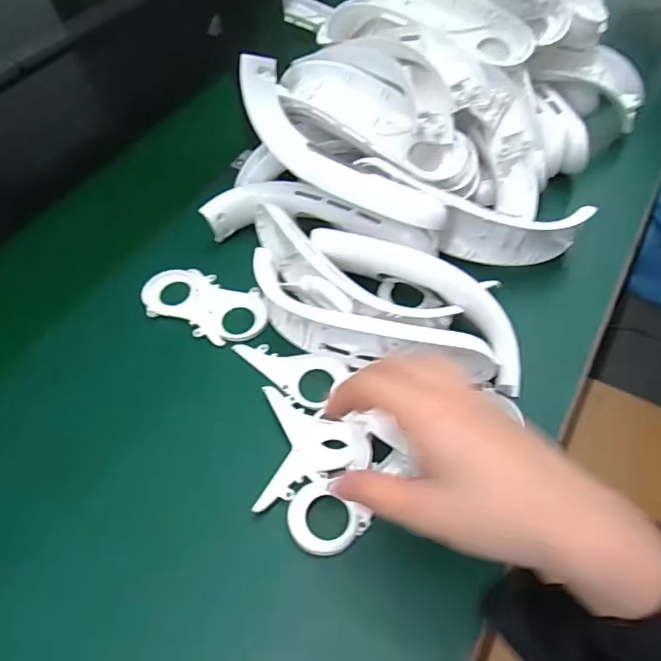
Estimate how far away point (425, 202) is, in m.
0.389
